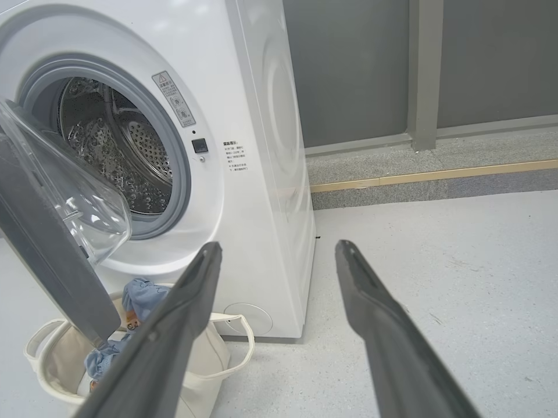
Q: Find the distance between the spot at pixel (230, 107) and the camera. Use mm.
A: 412 mm
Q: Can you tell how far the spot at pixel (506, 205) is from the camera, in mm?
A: 970 mm
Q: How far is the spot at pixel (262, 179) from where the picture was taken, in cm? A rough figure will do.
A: 46 cm
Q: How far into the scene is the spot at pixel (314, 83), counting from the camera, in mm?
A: 1225 mm
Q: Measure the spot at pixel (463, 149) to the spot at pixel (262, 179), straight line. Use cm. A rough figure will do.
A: 102 cm
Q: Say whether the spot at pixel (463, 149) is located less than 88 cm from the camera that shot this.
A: no
